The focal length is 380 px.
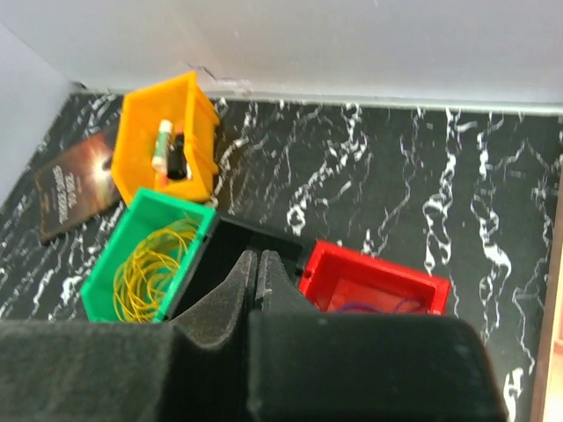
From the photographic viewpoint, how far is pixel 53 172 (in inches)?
25.53

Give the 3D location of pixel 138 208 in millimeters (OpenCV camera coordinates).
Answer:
(-173, -3, 459)

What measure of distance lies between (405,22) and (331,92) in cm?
14.4

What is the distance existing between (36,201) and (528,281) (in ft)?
2.376

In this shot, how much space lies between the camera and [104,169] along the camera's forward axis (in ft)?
2.010

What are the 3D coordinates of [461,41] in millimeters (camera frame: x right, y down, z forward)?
(192, -180, 406)

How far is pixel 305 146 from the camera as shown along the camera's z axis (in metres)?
0.510

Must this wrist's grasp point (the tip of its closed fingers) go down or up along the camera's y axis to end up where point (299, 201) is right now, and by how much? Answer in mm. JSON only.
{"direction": "up", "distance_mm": 31}

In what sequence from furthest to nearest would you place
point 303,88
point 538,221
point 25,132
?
1. point 25,132
2. point 303,88
3. point 538,221

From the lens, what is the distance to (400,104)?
0.488 meters

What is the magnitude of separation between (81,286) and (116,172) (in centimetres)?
17.5

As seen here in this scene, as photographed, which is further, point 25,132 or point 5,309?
point 25,132

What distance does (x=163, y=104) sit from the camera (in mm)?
571

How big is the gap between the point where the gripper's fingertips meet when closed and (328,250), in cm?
20.7

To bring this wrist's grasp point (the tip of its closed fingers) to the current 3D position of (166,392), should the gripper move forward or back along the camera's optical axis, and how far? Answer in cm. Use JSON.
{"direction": "back", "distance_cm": 11.4}

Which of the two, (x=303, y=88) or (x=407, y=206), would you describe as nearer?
(x=407, y=206)

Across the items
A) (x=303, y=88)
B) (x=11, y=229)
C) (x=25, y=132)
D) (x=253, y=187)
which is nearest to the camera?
(x=253, y=187)

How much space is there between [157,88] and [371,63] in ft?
0.986

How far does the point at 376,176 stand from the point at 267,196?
0.139 metres

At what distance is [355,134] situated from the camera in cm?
49.3

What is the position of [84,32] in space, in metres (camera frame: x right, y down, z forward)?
(-0.323, -0.292, 0.618)

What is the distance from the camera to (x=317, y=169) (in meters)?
0.489

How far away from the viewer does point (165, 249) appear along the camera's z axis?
477 mm

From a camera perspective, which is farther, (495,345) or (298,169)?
(298,169)

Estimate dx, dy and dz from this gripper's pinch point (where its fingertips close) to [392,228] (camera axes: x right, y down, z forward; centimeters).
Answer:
(13.1, 0.0, 27.3)

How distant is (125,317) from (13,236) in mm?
337

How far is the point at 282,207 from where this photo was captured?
48.1cm
